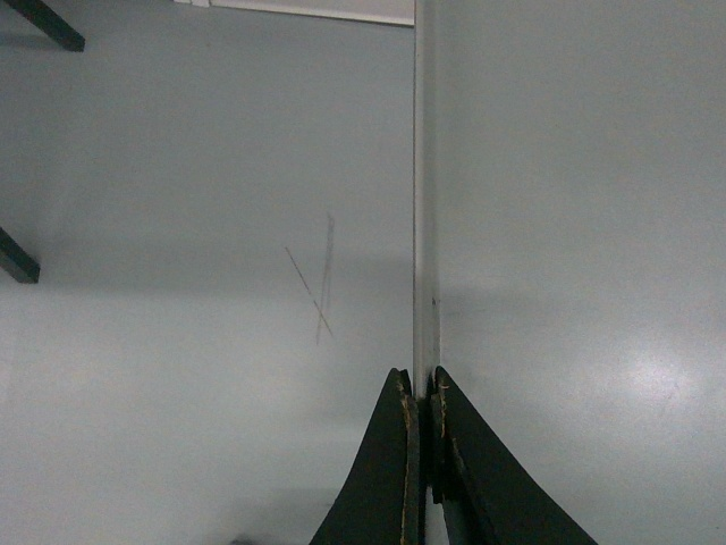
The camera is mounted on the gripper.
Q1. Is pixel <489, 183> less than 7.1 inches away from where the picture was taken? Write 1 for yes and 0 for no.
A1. 1

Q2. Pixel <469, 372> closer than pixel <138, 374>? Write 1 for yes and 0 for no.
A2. 1

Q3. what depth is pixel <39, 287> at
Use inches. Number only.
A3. 36.7

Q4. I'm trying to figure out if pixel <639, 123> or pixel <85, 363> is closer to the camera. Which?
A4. pixel <639, 123>

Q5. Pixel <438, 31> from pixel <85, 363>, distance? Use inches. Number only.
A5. 39.2

